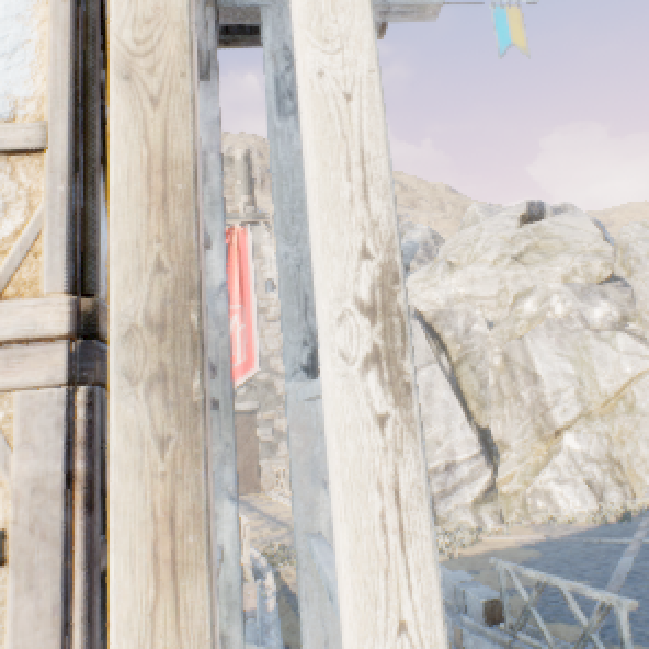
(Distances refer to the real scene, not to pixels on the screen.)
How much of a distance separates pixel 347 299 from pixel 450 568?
1598cm

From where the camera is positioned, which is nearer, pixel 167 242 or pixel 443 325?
pixel 167 242

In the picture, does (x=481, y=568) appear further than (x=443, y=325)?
No

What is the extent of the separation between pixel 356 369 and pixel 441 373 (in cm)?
3686

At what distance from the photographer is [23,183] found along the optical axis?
2.23 meters

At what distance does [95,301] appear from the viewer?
223 centimetres

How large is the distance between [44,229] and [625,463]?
32461 millimetres

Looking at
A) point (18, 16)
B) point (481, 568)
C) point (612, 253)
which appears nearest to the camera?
point (18, 16)

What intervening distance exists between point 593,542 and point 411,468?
694 inches

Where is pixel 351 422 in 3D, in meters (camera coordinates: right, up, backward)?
(0.08, -0.26, -2.05)

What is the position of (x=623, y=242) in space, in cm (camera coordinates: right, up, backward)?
(1627, 460, -3711)

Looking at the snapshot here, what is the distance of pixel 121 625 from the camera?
194cm

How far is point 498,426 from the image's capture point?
36.6 m

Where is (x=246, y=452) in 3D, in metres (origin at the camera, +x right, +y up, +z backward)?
(-3.77, -6.01, -36.79)

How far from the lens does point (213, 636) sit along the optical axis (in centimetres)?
196

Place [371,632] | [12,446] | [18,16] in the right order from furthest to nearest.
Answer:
[18,16] > [12,446] > [371,632]

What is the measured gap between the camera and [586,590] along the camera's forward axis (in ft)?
31.1

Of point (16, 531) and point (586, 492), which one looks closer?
point (16, 531)

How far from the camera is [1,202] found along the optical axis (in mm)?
2222

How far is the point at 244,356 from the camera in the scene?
36993mm

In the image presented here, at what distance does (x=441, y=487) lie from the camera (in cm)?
3614

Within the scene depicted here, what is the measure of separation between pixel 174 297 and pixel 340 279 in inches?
19.1

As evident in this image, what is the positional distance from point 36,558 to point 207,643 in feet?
1.75
